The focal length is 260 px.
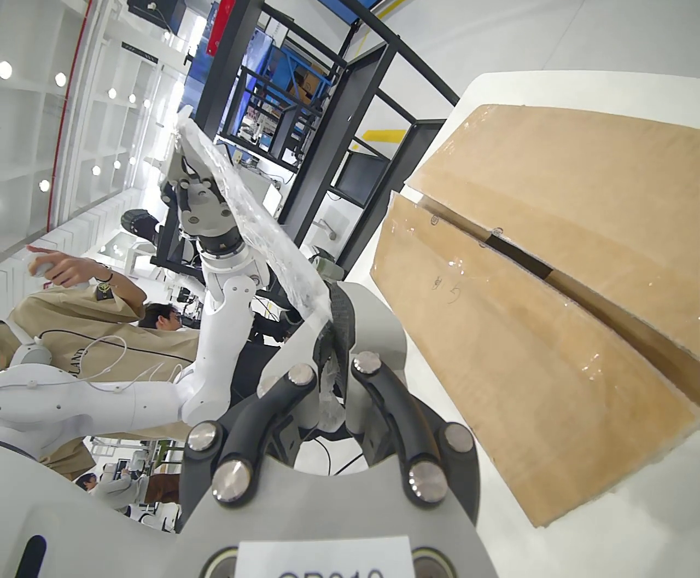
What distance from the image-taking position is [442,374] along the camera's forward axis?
0.239 metres

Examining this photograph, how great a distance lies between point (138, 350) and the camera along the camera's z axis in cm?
63.4

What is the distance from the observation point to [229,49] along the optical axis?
54.0 centimetres

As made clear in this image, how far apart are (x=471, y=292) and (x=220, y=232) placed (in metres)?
0.314

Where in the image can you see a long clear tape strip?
(249, 207)

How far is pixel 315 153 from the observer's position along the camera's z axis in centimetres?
96.2

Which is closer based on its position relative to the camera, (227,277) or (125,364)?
(227,277)

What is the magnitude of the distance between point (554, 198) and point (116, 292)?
92.2 cm

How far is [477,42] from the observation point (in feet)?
4.441

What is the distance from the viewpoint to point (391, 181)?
1.045 metres

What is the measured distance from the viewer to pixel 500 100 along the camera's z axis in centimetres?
45.9

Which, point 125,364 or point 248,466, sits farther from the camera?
point 125,364

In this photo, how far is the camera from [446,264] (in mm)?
255

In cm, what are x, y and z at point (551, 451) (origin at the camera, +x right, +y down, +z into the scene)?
(12.8, 9.8, 15.5)

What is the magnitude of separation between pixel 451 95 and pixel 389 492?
37.34 inches

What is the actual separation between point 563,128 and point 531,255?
11.6cm

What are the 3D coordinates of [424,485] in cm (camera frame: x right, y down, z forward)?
(1.9, 4.6, 6.3)
